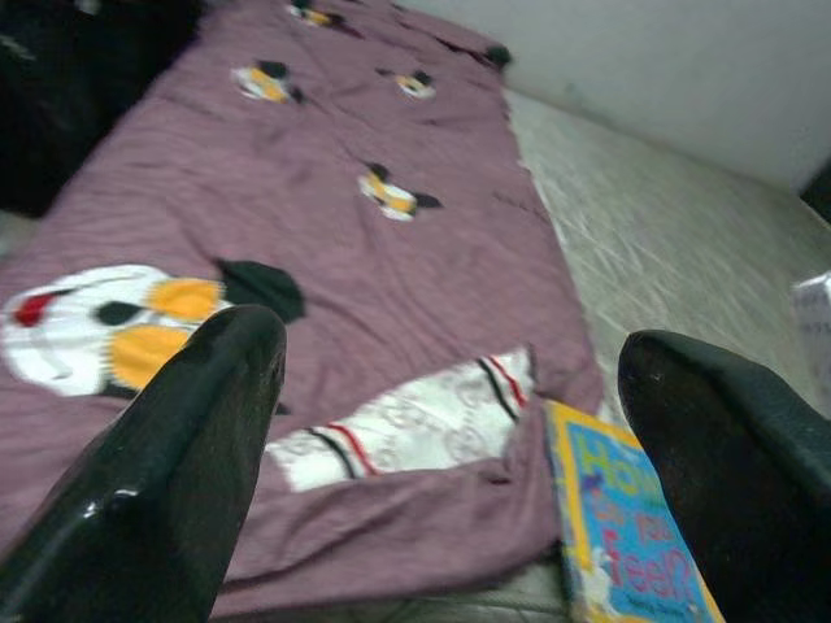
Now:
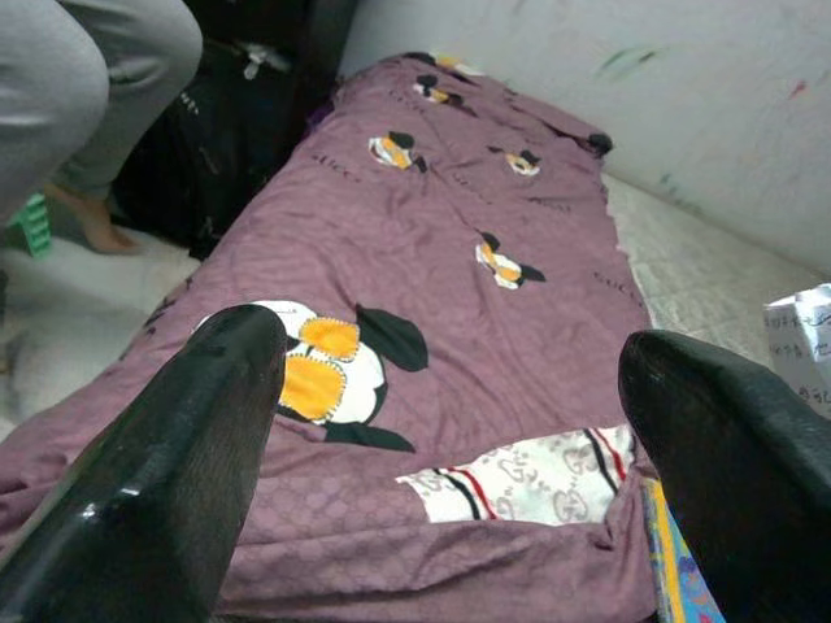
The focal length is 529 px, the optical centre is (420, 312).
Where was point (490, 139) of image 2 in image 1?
[377, 61]
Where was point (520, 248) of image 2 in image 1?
[412, 176]
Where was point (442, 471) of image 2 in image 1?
[317, 430]
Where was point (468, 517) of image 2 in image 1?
[341, 477]
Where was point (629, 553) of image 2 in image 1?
[528, 483]
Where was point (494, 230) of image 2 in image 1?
[382, 159]
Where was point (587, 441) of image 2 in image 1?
[481, 372]
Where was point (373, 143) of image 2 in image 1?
[239, 76]
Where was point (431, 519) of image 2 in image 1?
[297, 488]
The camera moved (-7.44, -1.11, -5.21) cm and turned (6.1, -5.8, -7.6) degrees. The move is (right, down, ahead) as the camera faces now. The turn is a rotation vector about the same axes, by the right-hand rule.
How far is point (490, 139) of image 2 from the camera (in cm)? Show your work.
In image 1: (377, 61)
Lens distortion: small
Without the rotation = (377, 61) rotated by (-6.1, 5.8, 7.6) degrees = (460, 127)
Disparity in x = 460 − 490 = -30 px
Pixels from centre = 460 − 420 = 40 px
Depth = (focal length × move right − pixels from centre × move ahead) / disparity = (529 × (-7.44) − 40 × (-5.21)) / (-30) = (-3935.76 − (-208.4)) / (-30) = -3727.36 / (-30) = 124.2 cm
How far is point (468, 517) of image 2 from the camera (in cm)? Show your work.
In image 1: (341, 477)
Lens distortion: small
Without the rotation = (341, 477) rotated by (-6.1, 5.8, 7.6) degrees = (368, 530)
Disparity in x = 368 − 468 = -100 px
Pixels from centre = 368 − 420 = -52 px
Depth = (focal length × move right − pixels from centre × move ahead) / disparity = (529 × (-7.44) − (-52) × (-5.21)) / (-100) = (-3935.76 − 270.92) / (-100) = -4206.68 / (-100) = 42.1 cm
